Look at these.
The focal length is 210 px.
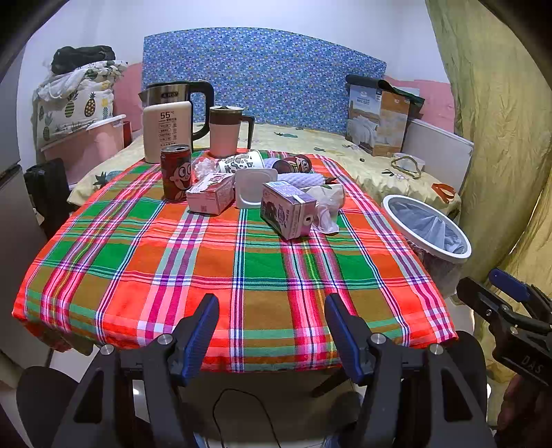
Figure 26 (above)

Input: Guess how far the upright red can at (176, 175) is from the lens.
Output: That's 29.2 cm.
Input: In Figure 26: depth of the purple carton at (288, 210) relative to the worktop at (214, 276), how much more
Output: It's 3.8 cm deeper.
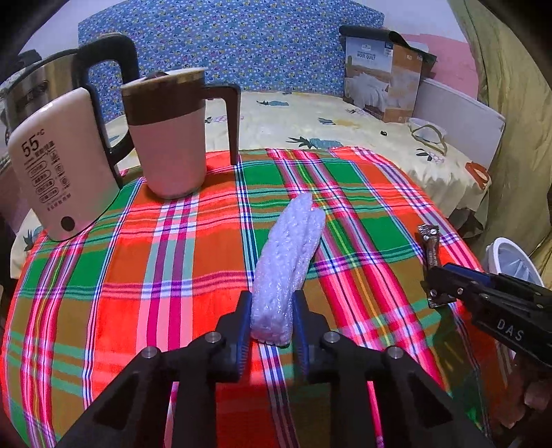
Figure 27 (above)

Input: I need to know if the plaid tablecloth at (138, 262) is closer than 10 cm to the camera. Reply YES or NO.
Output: NO.
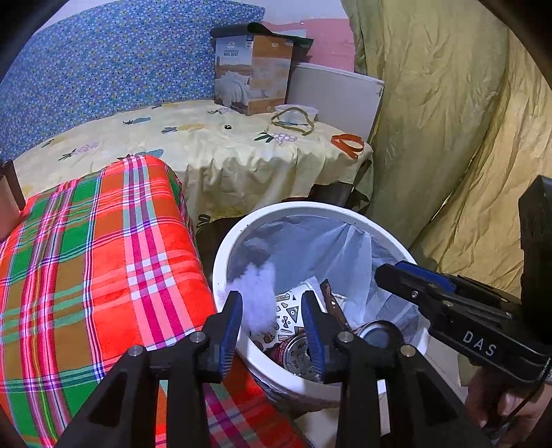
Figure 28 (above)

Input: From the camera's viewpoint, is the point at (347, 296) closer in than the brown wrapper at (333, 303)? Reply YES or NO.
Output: NO.
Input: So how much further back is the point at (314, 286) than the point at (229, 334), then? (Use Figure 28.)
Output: Around 15.6 cm, I think.
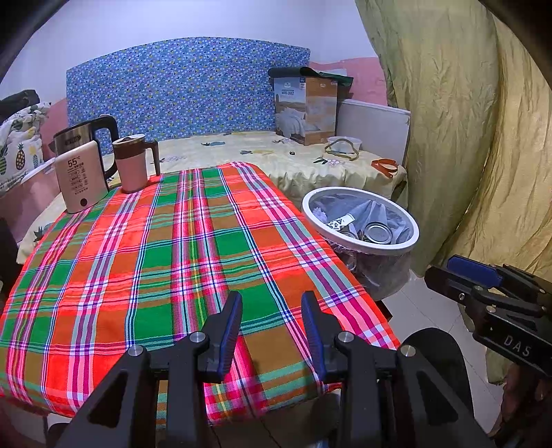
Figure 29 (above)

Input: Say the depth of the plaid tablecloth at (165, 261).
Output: The plaid tablecloth at (165, 261) sits about 25.4 cm away.
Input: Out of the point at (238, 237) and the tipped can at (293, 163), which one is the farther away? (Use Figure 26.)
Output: It's the tipped can at (293, 163).
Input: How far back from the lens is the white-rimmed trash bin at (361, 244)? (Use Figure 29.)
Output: Maybe 29.8 cm.
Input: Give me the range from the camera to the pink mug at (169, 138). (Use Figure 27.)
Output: Somewhere near 16.3 cm.
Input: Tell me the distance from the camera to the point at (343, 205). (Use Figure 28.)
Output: I'd estimate 106.3 cm.
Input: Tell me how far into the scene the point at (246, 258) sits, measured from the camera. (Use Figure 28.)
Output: Around 24.6 cm.
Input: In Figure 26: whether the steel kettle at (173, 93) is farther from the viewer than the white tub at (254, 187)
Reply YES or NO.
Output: YES.
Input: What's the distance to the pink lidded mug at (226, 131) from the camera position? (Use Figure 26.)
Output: Roughly 47.5 cm.
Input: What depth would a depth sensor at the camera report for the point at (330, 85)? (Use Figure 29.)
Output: It's 113.5 cm away.
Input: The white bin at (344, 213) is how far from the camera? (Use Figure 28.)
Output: 28.4 cm from the camera.
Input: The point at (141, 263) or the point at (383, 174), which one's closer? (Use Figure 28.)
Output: Looks like the point at (141, 263).
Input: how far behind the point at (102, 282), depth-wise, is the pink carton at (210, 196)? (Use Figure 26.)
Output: It's 10.3 cm farther away.
